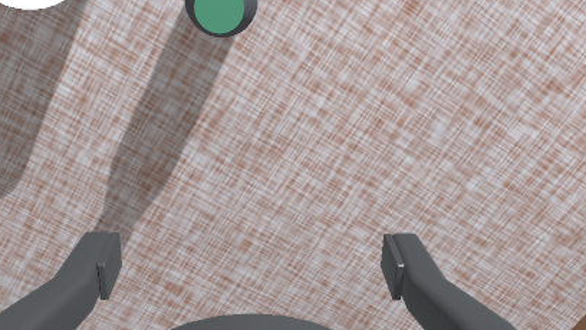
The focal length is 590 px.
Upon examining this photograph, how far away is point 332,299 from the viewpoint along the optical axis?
23.67 inches

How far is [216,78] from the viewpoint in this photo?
0.508 m

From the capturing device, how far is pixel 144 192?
0.542 meters

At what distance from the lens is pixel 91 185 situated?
53.5 centimetres

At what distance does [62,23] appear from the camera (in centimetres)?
48.1

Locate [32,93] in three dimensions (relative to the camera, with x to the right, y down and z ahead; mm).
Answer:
(-223, -61, 500)

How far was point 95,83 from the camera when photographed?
0.501 meters

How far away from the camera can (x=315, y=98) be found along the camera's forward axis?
0.522 meters

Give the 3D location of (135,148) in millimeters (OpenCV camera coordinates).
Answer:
(-141, -15, 526)

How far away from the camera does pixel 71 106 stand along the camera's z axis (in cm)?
50.7

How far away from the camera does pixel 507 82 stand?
531 millimetres

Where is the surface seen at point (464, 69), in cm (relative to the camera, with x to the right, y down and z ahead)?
(15.1, -8.4, 52.3)
